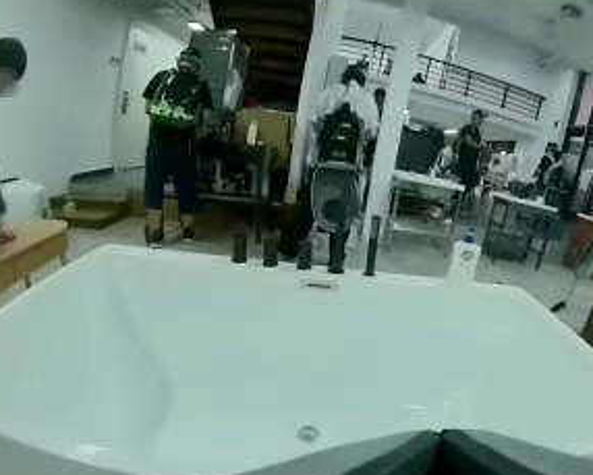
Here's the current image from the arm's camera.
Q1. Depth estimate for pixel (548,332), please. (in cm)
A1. 65.8

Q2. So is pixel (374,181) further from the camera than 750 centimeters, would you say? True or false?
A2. False

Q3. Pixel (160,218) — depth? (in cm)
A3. 280.5

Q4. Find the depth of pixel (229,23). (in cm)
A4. 381.9

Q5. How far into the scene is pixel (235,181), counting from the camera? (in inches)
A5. 138.6

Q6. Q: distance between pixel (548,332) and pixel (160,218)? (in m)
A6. 2.847

